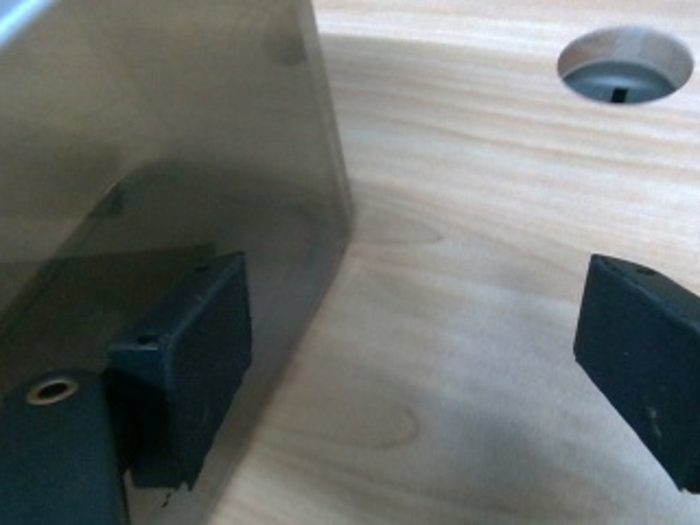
1. Has the spot at pixel (617, 230) got more than 9 cm of space between it and the camera? Answer in JSON.
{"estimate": true}
2. Figure out whether the spot at pixel (550, 31) or the spot at pixel (639, 456) is nearer the camera. Answer in JSON.
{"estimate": "spot at pixel (639, 456)"}
3. Would the spot at pixel (567, 434) be more than 30 cm from the camera in this shot? Answer in JSON.
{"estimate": false}
